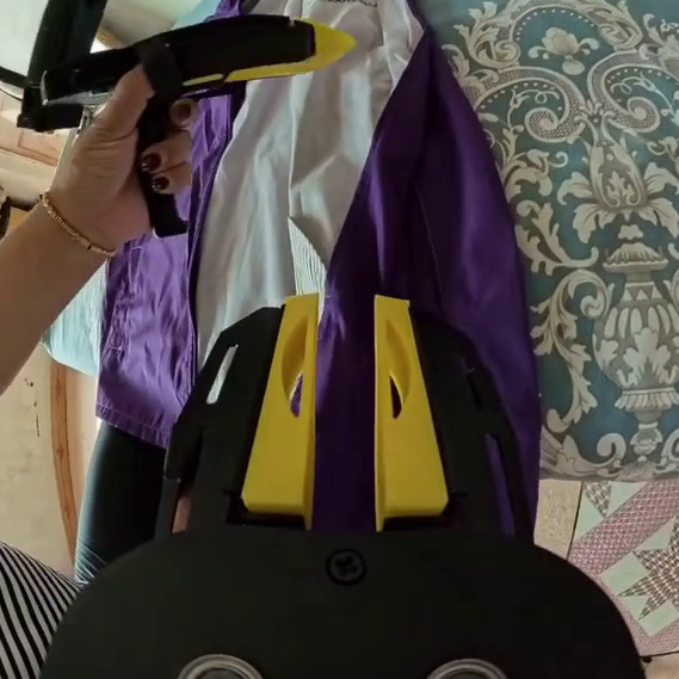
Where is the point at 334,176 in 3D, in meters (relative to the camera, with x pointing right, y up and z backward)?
(-0.004, 0.132, -0.251)

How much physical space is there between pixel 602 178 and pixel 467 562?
9.17 inches

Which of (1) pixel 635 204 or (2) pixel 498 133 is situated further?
(2) pixel 498 133

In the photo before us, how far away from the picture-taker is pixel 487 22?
0.194 m

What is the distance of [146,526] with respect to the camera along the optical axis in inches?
14.17

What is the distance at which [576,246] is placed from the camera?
0.170m

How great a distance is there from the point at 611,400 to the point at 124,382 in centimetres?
55.8

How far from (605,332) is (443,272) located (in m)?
0.111

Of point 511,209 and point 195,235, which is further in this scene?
point 195,235

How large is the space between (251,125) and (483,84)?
0.843 feet

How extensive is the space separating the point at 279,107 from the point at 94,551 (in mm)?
592

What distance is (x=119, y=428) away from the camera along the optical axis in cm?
40.6

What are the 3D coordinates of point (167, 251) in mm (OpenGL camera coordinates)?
(-238, 118, -417)

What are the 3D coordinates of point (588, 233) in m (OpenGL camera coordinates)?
(0.155, 0.063, -0.166)

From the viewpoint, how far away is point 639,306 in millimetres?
149

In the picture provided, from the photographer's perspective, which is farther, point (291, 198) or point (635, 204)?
point (291, 198)

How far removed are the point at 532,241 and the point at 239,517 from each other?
212 mm

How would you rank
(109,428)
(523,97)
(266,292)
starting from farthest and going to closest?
(109,428) > (266,292) > (523,97)

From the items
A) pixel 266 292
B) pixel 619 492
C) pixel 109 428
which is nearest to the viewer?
pixel 266 292

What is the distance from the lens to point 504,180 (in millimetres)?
195

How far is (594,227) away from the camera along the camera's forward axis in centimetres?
16.4

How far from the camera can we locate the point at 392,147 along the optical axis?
0.683ft

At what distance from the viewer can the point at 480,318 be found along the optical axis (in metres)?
0.196
